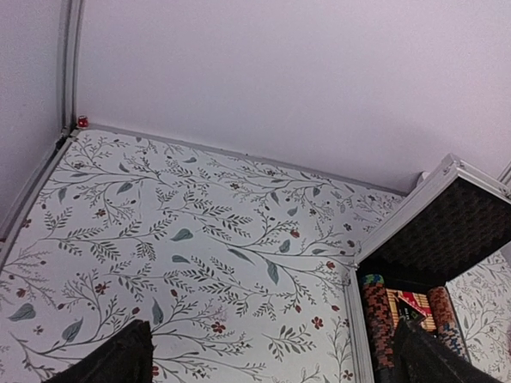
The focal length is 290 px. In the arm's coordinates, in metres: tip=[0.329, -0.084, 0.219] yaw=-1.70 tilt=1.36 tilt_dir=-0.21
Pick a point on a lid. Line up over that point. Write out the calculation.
Lid: pixel (447, 221)
Where the gripper would land: below the image
Gap right in the image ≈ 0.247 m
Gap up in the image ≈ 0.185 m
Image right, in the arm's axes = (cos(yaw), sin(yaw)) = (cos(-1.70), sin(-1.70)) = (-0.129, -0.992)
Image up, in the arm's axes = (-sin(yaw), cos(yaw)) = (0.992, -0.129)
Move = gap right × image right + gap up × image up = 0.247 × (-0.129, -0.992) + 0.185 × (0.992, -0.129) = (0.152, -0.269) m
New position = tip + move = (0.329, -0.084) + (0.152, -0.269) = (0.481, -0.353) m
Length of the move = √(0.152² + (-0.269)²) = 0.309 m
Already lined up (within 0.02 m)? 0.309 ≥ 0.02, so no
